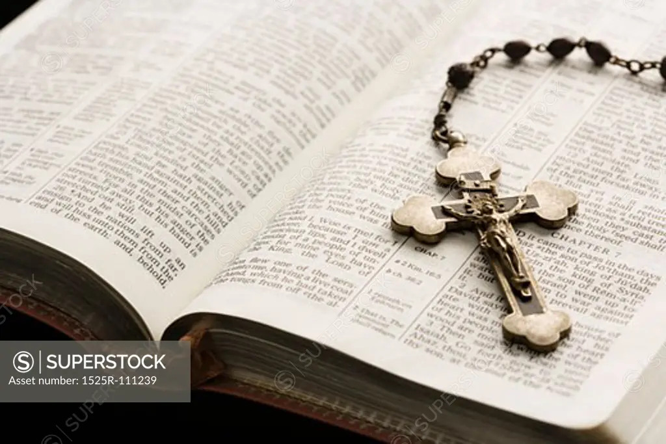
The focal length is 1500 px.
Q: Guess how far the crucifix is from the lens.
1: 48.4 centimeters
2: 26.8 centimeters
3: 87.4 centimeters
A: 2
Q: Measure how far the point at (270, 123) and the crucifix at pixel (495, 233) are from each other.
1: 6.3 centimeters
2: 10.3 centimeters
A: 1
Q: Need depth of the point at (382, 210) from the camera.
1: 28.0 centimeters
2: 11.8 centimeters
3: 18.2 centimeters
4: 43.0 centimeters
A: 1
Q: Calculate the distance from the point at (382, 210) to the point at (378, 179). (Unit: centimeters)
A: 0.9 centimeters
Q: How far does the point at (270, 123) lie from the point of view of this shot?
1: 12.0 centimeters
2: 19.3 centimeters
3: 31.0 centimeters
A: 3
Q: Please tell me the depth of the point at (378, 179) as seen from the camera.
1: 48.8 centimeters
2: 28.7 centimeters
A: 2
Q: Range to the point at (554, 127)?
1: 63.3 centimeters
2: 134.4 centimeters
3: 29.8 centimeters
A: 3
